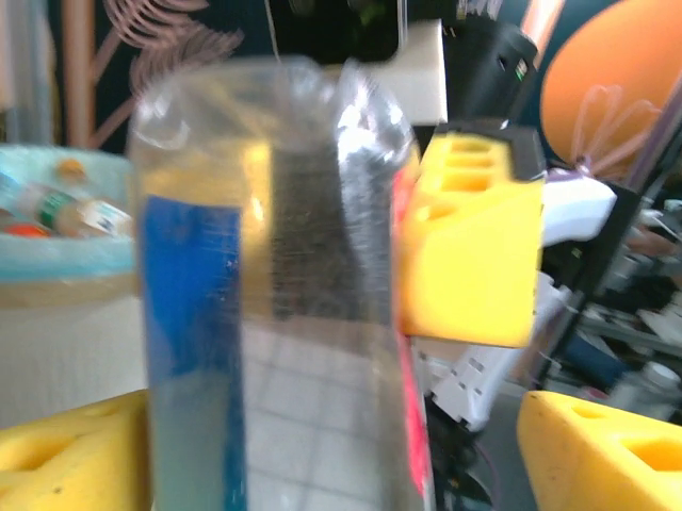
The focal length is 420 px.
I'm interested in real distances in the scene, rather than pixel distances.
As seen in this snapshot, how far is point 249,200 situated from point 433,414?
19.39 inches

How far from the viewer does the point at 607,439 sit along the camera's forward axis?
0.225ft

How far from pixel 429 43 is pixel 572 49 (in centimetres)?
61.8

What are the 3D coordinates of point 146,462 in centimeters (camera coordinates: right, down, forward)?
(-3.8, 4.1, 8.3)

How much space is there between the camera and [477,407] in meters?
0.473

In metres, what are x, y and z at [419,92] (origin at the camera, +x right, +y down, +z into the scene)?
(0.028, -0.058, 0.147)

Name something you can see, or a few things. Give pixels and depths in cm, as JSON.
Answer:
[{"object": "bin", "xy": [43, 279], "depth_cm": 34.5}]

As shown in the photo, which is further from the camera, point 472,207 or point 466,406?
point 466,406

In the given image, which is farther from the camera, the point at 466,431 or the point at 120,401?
the point at 466,431

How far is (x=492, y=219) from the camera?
0.243 feet

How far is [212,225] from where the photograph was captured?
0.201ft

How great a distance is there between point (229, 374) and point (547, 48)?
0.720 m

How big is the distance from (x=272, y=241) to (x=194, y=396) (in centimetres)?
2.7

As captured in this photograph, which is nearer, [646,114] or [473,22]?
[473,22]

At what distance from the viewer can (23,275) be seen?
0.339 metres

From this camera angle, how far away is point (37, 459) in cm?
7.1

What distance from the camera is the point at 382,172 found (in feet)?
0.210

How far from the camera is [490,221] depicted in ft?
0.243
